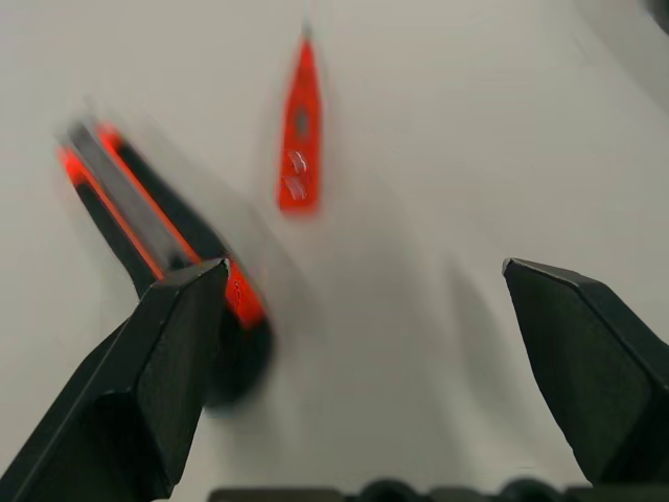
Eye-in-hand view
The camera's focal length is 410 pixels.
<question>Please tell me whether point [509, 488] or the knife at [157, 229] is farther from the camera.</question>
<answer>The knife at [157, 229].</answer>
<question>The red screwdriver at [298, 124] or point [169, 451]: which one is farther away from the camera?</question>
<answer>The red screwdriver at [298, 124].</answer>
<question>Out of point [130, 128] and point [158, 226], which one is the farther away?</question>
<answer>Point [130, 128].</answer>
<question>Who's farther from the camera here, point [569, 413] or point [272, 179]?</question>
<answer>Point [272, 179].</answer>
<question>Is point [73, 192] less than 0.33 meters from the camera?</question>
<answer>Yes.</answer>
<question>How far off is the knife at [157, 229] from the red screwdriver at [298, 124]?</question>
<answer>0.074 meters.</answer>
